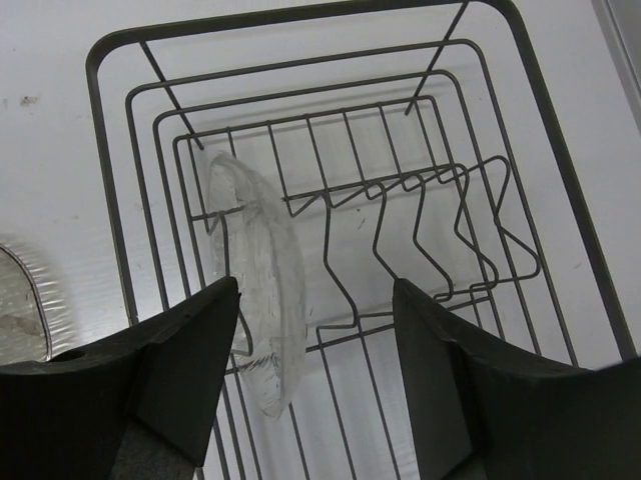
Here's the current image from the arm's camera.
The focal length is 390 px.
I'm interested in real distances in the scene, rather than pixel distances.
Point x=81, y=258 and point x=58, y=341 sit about 2.3 inches from each other.
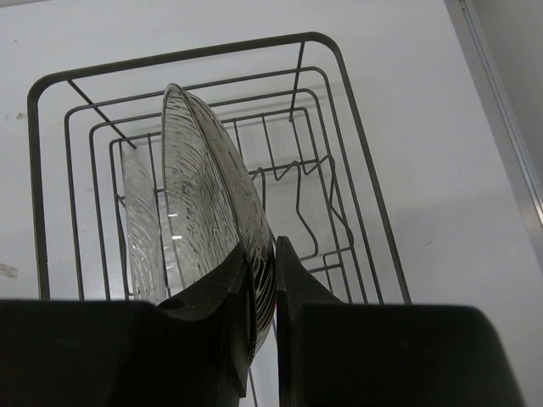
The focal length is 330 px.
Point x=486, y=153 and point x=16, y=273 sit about 20.5 inches from each other.
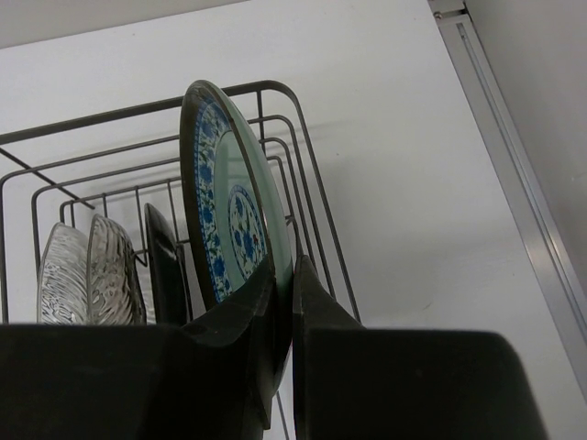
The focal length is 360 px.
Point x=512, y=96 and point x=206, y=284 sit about 15.7 inches from each other.
